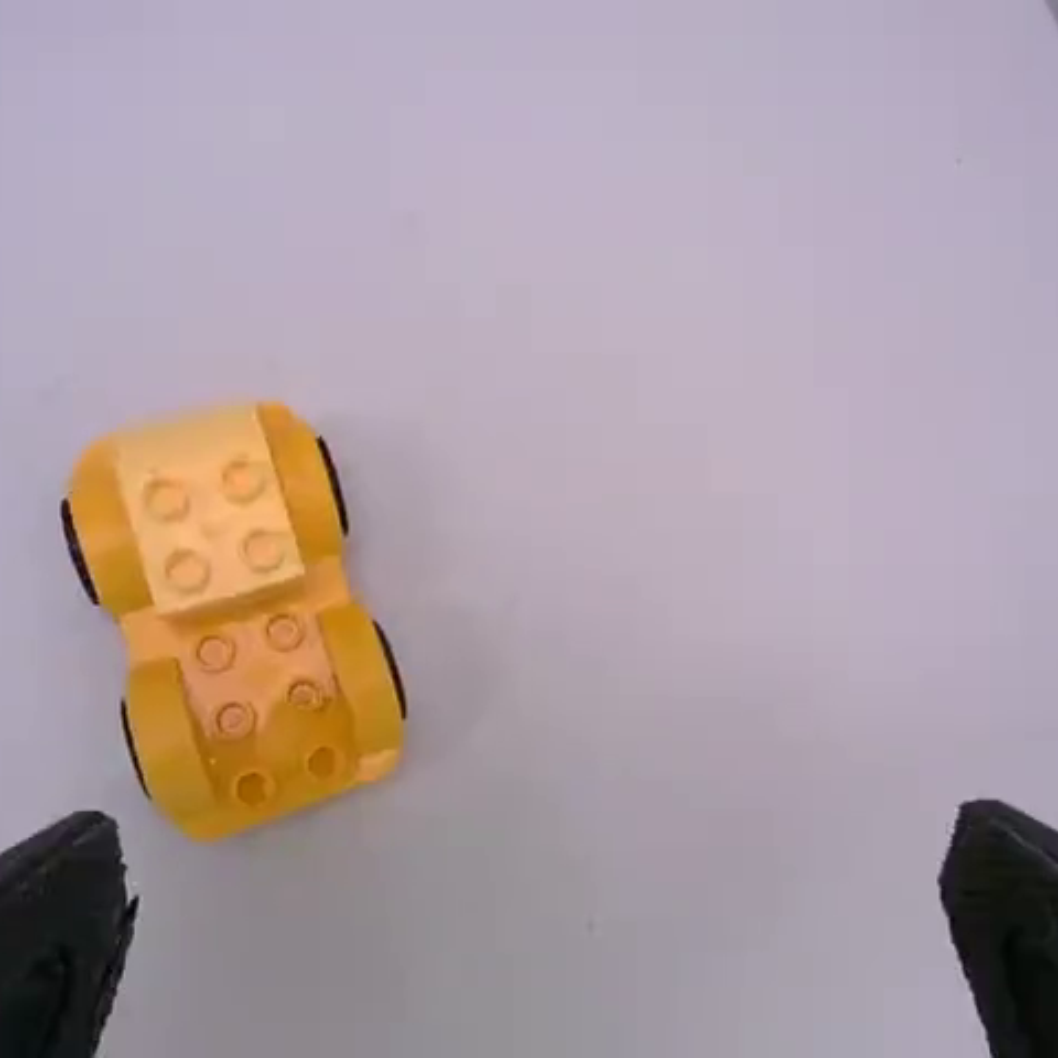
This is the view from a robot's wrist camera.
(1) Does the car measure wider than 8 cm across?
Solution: nope
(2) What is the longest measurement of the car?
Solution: 9.1 cm
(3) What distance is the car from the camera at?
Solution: 18.3 cm
